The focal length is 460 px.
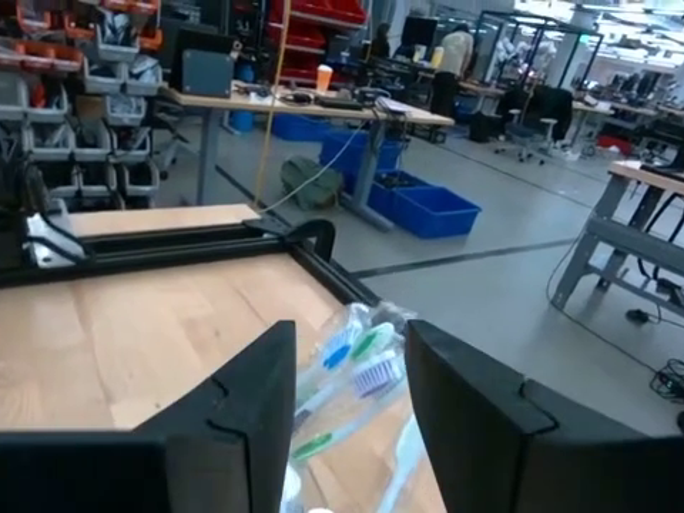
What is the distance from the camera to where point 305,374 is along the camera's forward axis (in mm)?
270

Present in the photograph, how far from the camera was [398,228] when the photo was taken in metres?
3.16

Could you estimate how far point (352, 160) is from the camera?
10.771 ft

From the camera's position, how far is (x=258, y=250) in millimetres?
660

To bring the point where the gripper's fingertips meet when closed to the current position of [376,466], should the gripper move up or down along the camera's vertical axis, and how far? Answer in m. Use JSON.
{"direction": "down", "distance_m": 0.157}

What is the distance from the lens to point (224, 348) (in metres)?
0.47

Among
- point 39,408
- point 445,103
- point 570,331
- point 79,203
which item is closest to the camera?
point 39,408

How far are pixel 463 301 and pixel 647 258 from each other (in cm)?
87.3

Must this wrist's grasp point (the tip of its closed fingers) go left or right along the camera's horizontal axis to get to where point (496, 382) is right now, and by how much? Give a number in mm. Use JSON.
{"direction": "right", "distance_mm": 23}

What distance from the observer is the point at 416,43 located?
5.08 metres

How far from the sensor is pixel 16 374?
37.6cm

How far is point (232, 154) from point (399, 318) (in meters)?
3.74

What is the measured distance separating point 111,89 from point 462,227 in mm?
2338

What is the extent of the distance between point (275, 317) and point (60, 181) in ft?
5.76

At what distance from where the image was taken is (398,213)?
315.9cm

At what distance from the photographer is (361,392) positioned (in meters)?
0.25

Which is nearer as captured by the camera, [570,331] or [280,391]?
[280,391]

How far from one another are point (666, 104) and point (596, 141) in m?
0.81

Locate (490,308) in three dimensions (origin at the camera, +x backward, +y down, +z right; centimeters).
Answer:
(-245.9, 27.1, 76.7)

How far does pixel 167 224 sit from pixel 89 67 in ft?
4.74

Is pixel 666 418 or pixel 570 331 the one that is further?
pixel 570 331

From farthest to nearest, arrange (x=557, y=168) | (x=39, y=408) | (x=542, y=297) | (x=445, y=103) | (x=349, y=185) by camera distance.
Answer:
(x=557, y=168) > (x=445, y=103) > (x=349, y=185) > (x=542, y=297) > (x=39, y=408)

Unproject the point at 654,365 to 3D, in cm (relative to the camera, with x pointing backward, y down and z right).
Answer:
(-231.4, 52.4, 149.4)

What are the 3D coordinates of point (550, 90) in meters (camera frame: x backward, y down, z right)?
(-5.578, -1.950, 2.431)

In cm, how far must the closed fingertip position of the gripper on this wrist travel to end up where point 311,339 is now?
41.5

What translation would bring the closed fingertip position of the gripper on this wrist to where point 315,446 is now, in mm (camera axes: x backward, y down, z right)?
(-161, 94, -18)

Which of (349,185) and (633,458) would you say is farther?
(349,185)
